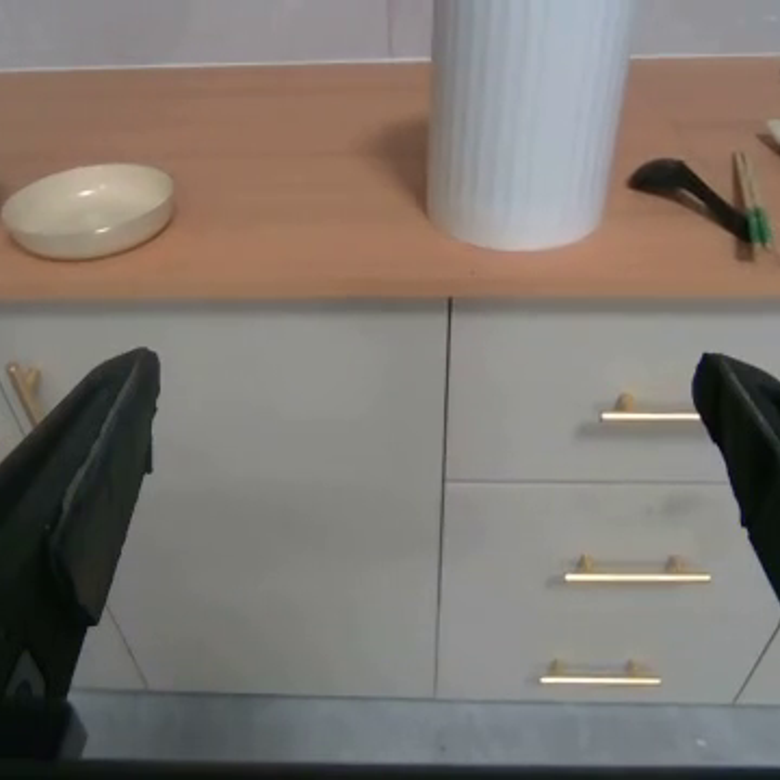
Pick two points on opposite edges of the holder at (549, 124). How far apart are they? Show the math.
Actual span ~ 12.0 cm
Edge pixels: (429, 120), (615, 127)
Span in pixels = sqrt((615 - 429)**2 + (127 - 120)**2) = 186 px
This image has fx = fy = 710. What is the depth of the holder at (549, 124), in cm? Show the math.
Depth = focal length * actual span / span in pixels = 710 * 12.0 / 186 = 45.8 cm
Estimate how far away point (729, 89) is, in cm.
76.6
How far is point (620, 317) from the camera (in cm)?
49.6
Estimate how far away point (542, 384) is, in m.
0.540
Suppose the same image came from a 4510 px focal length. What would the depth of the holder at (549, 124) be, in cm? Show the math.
Depth = focal length * actual span / span in pixels = 4510 * 12.0 / 186 = 291.0 cm
